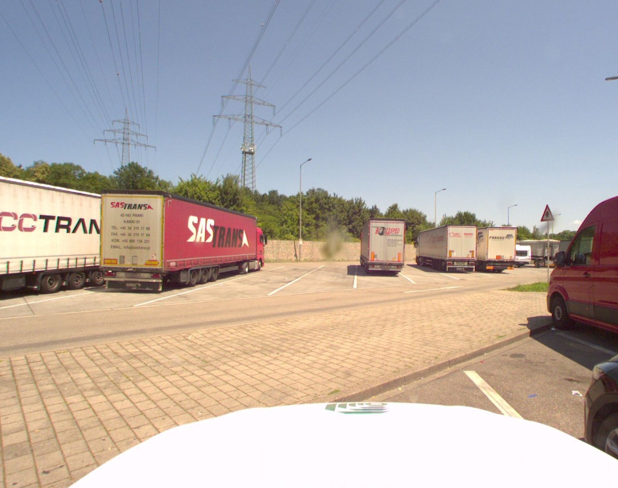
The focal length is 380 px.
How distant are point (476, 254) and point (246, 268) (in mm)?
18348

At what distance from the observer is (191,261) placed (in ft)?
60.1

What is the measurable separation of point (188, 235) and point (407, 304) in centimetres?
1111

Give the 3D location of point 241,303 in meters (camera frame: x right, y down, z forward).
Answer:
(-2.16, 1.97, 13.08)

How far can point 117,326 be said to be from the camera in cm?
888

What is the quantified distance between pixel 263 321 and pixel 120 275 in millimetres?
10379

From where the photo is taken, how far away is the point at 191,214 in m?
18.3

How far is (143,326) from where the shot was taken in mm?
8918

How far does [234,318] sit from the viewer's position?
31.4 ft

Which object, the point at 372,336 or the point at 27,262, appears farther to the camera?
the point at 27,262

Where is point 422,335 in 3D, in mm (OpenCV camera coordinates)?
(2050, 1620, 6621)

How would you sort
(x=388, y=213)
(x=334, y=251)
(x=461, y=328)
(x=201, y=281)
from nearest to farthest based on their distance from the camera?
(x=461, y=328), (x=201, y=281), (x=334, y=251), (x=388, y=213)

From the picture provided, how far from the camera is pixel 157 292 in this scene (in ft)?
53.8

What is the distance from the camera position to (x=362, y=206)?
61881mm

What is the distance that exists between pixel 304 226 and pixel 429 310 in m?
44.0

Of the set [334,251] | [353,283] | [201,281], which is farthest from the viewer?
[334,251]

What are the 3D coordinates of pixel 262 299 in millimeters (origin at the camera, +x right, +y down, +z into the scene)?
(-1636, 2014, 14405)

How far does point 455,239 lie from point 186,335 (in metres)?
27.8

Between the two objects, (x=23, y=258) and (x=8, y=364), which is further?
(x=23, y=258)

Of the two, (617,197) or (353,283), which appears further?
(353,283)

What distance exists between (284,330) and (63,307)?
873 cm

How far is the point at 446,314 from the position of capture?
29.1ft

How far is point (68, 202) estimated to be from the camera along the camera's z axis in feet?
54.3
